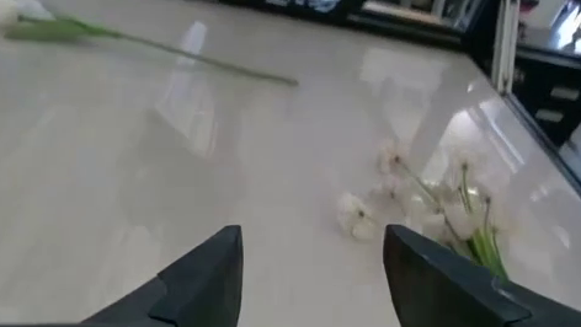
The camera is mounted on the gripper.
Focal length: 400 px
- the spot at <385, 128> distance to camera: 16in
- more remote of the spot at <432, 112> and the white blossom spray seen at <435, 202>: the spot at <432, 112>
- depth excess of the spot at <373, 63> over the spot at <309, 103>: 5in
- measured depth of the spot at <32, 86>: 13in
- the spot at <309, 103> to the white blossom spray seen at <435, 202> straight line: 7in
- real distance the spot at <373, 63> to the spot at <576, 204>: 11in
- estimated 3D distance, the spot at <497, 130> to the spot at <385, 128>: 6in
